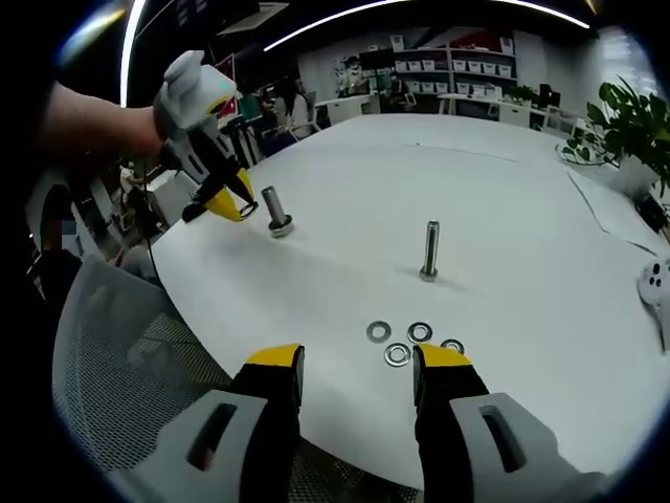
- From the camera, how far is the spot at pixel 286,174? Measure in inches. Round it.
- 20in
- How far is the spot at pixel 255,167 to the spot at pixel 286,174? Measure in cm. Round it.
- 22cm
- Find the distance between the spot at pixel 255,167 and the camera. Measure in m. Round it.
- 0.64m
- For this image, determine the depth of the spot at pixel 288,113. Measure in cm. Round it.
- 219cm
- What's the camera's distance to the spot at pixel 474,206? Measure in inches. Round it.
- 11in
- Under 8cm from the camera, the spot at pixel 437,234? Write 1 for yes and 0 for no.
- 0
